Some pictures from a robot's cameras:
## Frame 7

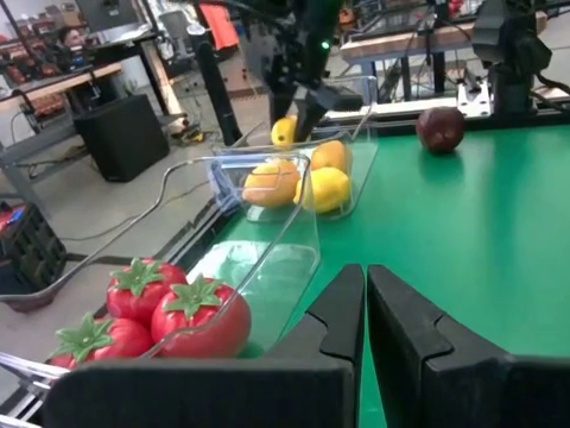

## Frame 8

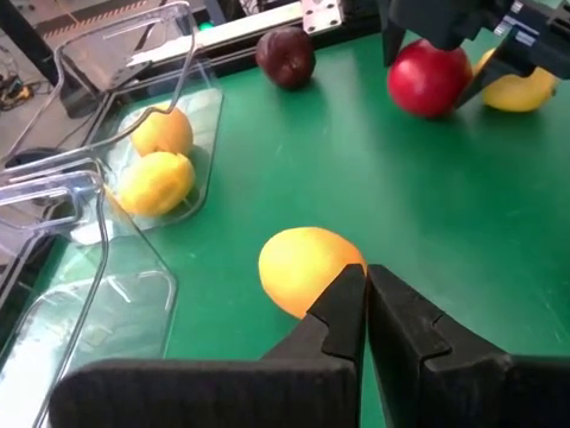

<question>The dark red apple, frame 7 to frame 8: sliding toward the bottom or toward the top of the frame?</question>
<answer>toward the top</answer>
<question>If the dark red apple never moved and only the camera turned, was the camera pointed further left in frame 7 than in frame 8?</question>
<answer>yes</answer>
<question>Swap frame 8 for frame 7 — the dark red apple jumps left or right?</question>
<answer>right</answer>
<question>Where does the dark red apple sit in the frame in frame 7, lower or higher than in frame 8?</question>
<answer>lower</answer>
